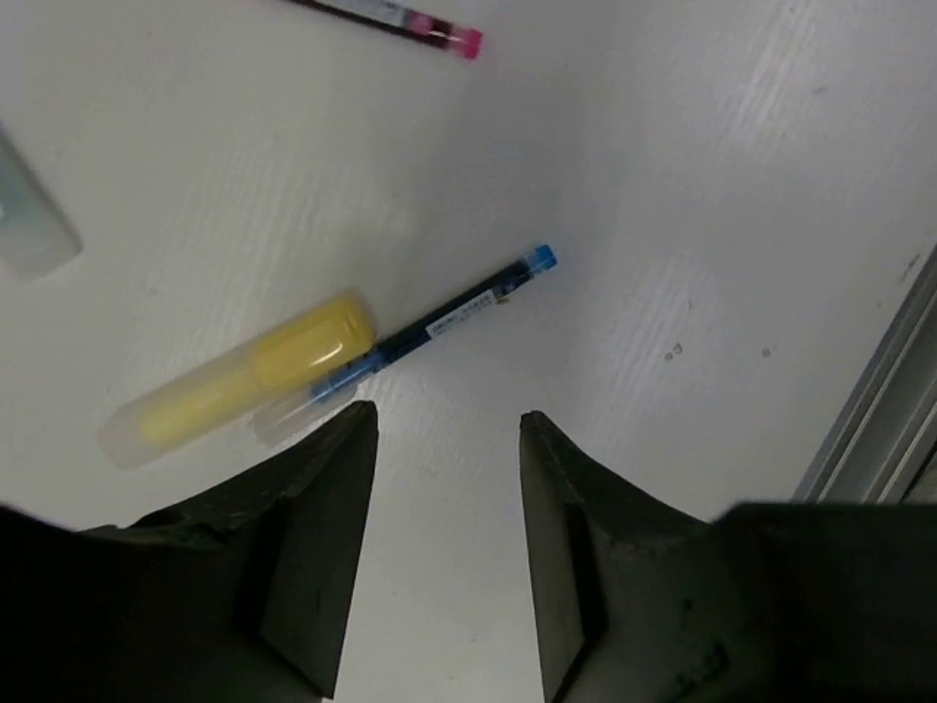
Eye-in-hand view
Q1. I'm wondering whether the yellow marker is less wide than 3.9cm.
A1. Yes.

Q2. Find the distance between the blue pen and the camera. Give it in centimeters. A rough figure will do.
A2. About 24cm.

